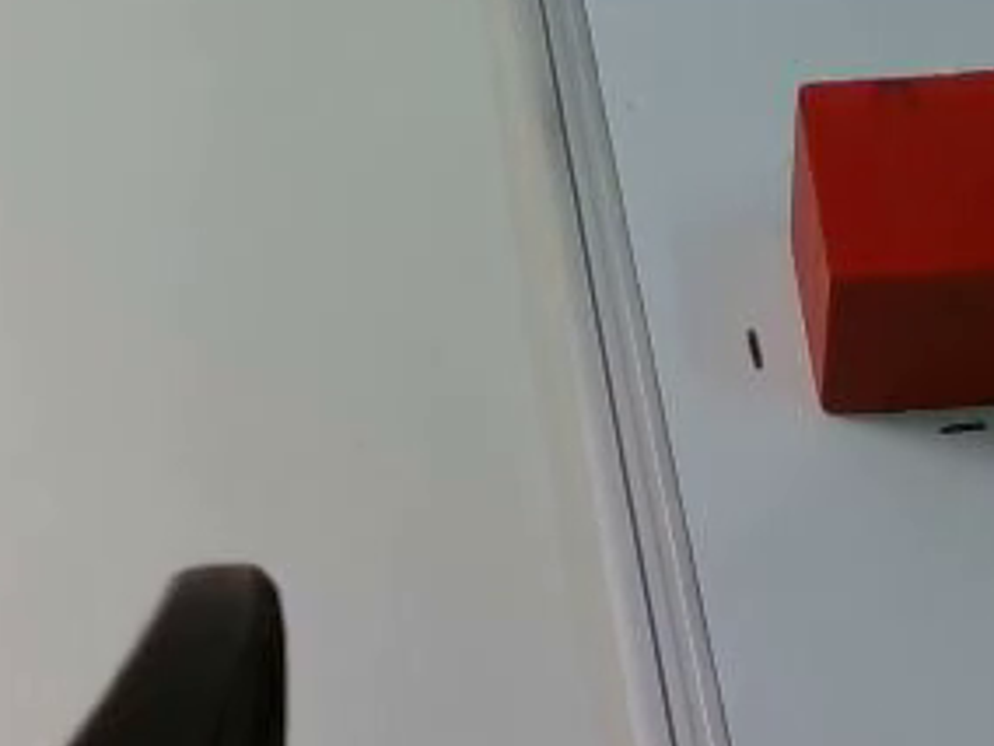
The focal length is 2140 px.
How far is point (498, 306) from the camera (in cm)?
47.9
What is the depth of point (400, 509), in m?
0.447
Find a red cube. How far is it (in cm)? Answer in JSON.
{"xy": [946, 250], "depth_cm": 40.9}
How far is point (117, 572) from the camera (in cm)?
44.2
